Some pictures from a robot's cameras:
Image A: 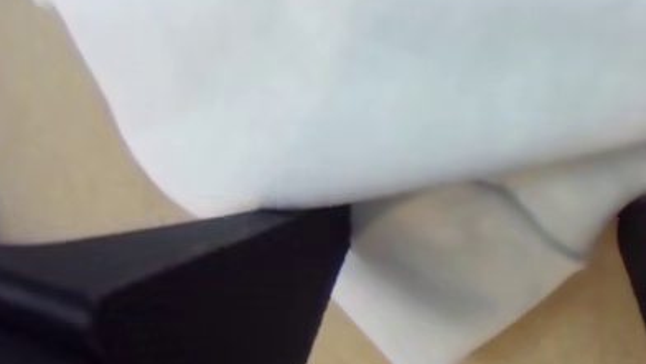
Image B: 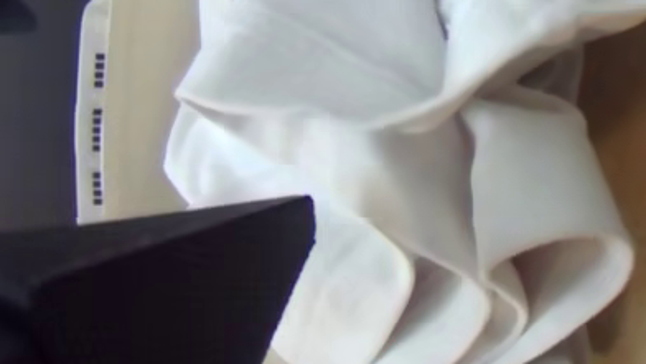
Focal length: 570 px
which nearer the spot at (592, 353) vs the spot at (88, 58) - the spot at (592, 353)
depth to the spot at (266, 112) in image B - 11.4 cm
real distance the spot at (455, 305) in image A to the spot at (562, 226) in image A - 2.7 cm
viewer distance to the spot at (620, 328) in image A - 11.8 cm
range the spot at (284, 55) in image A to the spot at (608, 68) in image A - 5.6 cm
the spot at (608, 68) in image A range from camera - 7.7 cm
